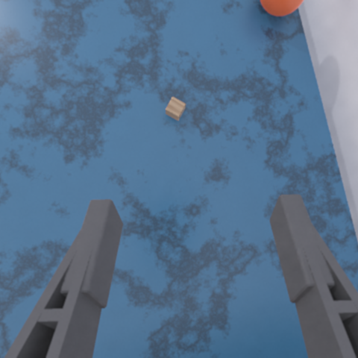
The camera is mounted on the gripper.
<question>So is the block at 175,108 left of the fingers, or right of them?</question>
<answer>Left.</answer>
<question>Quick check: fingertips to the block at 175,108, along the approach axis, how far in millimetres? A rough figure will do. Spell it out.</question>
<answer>Two hundred twenty-seven millimetres.</answer>
